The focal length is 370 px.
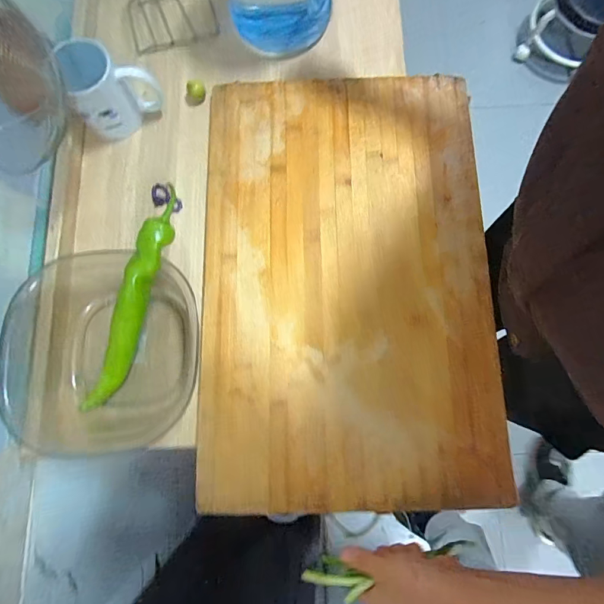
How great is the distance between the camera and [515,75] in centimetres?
127.9

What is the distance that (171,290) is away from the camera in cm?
49.3

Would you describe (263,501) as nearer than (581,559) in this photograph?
Yes

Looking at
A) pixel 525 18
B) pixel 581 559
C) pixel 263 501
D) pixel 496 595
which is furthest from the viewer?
pixel 525 18

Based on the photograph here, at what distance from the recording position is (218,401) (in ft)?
1.496

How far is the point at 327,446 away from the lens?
442mm

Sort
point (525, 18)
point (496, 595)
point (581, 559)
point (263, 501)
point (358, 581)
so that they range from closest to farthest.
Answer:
point (496, 595)
point (358, 581)
point (263, 501)
point (581, 559)
point (525, 18)

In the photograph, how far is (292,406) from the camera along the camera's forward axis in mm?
449

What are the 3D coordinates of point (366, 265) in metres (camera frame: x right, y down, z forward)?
(0.084, -0.047, 0.470)

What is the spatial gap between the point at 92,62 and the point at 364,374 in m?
0.525

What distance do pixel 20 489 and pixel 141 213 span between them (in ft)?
1.188

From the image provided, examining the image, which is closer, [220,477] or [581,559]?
[220,477]

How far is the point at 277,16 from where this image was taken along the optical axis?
1.724 ft

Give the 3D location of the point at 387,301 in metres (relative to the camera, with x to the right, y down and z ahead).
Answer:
(0.109, -0.001, 0.465)

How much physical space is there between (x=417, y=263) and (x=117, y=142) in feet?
1.487

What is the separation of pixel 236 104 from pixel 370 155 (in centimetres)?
20.4

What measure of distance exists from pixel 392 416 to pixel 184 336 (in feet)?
0.924

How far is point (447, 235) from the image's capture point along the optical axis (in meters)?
0.464

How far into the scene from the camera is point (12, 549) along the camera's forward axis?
452 millimetres

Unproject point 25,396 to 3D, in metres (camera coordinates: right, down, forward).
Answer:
(-0.321, 0.109, 0.451)

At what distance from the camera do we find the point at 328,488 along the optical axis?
429 millimetres

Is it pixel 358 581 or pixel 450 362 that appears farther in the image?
pixel 450 362

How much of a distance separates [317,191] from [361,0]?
14.48 inches
